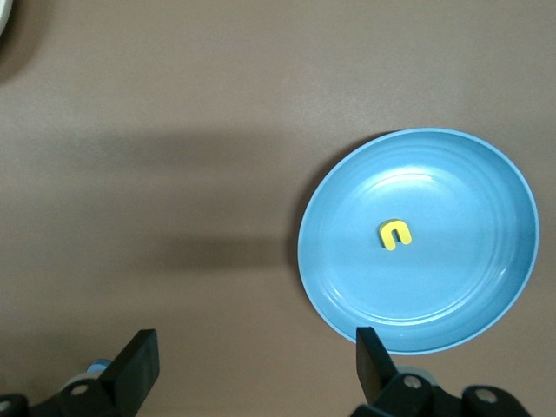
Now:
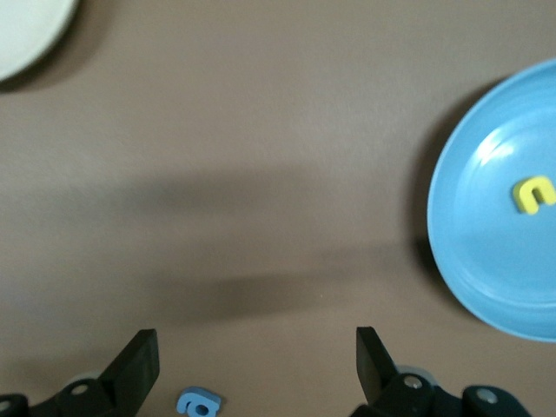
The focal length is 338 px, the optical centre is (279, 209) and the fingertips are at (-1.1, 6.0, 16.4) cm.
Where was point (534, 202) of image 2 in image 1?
[392, 240]
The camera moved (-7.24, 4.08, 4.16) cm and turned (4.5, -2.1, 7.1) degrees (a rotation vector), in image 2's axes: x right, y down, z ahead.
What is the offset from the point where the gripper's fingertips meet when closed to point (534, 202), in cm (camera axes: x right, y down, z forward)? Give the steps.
In image 1: (392, 240)
Lens distortion: small
Without the rotation = (392, 240) rotated by (-4.5, 2.1, -7.1) degrees = (412, 252)
Parallax in x = 412 - 534 = -122 px
Pixels from centre = 412 - 279 = 133 px
Depth = (focal length * move right - pixels from centre * move ahead) / parallax = (338 * (-7.24) - 133 * 4.16) / (-122) = (-2447.12 - 553.28) / (-122) = -3000.4 / (-122) = 24.6 cm
Right of the camera ~ 18.8 cm
Down from the camera ~ -0.5 cm
Offset = (right, down, depth) - fingertips = (18.8, -0.5, 24.6) - (-1.1, 6.0, 16.4) = (19.9, -6.5, 8.2) cm
Between the fingers? no
